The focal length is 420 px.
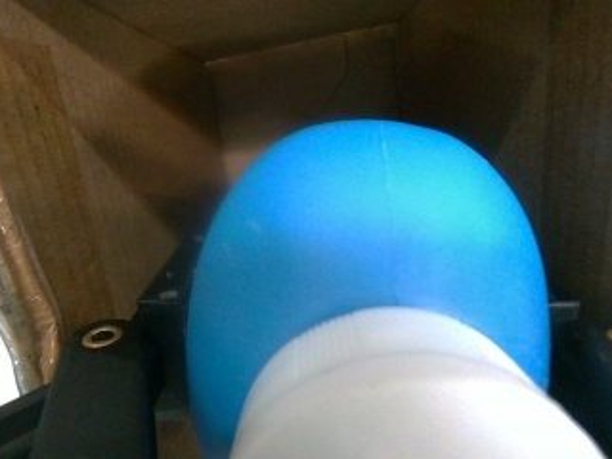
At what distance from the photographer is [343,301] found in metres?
0.065

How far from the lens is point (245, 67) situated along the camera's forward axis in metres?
0.198

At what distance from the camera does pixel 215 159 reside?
0.187m

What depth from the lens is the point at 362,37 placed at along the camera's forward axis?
19.3 cm

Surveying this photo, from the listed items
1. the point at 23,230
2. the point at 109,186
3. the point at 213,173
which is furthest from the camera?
the point at 213,173

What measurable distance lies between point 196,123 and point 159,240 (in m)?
0.073

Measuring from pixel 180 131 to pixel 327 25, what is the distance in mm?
77

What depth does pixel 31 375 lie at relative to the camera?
2.40 inches

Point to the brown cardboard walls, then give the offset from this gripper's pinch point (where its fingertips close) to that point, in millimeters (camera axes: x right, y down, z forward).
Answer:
(303, 77), offset (-9, -80, 86)

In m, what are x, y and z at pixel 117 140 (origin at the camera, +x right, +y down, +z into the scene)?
(-0.046, -0.022, 0.100)

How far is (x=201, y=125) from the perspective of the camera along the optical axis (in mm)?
173

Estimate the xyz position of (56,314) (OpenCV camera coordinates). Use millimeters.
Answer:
(-39, 13, 63)

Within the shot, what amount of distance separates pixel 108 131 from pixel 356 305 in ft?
0.234

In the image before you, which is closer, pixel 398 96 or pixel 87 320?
pixel 87 320

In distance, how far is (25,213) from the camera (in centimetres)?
6.6

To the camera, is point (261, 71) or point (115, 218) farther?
point (261, 71)

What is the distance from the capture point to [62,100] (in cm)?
7.9

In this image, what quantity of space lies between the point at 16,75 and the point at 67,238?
29 mm
